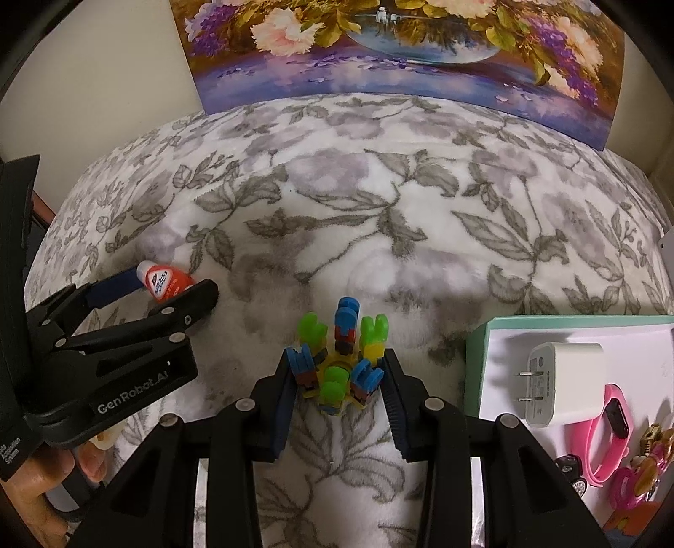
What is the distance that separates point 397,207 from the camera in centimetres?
16.0

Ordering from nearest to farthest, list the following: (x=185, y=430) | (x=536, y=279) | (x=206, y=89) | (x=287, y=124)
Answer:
(x=185, y=430) → (x=536, y=279) → (x=287, y=124) → (x=206, y=89)

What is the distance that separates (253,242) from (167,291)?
65 mm

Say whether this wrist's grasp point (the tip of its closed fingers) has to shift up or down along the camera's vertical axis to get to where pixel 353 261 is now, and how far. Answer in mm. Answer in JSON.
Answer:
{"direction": "up", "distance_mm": 52}

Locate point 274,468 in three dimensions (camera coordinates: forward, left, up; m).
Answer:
(0.107, 0.032, -0.092)

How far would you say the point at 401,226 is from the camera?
153 millimetres

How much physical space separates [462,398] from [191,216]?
8.69 inches

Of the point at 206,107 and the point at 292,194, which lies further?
the point at 206,107

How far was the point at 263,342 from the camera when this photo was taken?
0.447 ft

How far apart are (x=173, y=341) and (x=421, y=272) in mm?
127

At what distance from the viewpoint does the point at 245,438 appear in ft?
0.203

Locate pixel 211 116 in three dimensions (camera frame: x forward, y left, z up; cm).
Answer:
(27.8, 17.8, 24.7)

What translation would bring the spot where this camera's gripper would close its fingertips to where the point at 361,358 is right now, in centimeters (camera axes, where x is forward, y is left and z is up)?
(-2.8, -0.9, 0.9)

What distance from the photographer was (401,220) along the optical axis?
0.511ft

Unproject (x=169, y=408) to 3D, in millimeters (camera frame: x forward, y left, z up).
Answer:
(126, 104, -75)

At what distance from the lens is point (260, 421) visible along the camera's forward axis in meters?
0.069

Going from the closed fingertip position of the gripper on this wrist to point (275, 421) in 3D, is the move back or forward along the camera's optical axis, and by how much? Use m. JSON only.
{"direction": "back", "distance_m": 0.060}

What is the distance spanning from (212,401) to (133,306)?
11.1 cm

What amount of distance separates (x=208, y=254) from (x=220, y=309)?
1.75 inches

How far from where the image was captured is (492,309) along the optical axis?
0.123 m

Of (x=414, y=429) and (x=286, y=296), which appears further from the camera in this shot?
(x=286, y=296)

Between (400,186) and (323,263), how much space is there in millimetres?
79

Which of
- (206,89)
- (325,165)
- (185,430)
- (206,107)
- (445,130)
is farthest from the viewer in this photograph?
(206,107)

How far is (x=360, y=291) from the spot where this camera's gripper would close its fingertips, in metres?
0.039

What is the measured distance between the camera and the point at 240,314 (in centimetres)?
14.5

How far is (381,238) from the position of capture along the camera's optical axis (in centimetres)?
14.7

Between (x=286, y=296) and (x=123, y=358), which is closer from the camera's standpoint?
(x=123, y=358)
